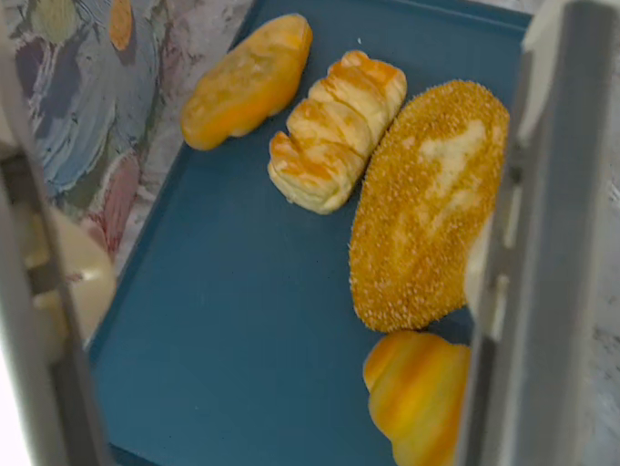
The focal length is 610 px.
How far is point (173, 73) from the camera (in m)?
0.49
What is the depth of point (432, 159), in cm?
36.8
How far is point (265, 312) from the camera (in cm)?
38.4
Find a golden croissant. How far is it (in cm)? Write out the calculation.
Position in the image: (345, 113)
Endpoints: (292, 201), (372, 59)
Apparent span = sqrt((372 - 292)^2 + (201 - 59)^2) = 163 px
Physical span: about 10.9 cm
Distance from the camera = focal length * physical span / apparent span = 610 * 10.9 / 163 = 40.8 cm
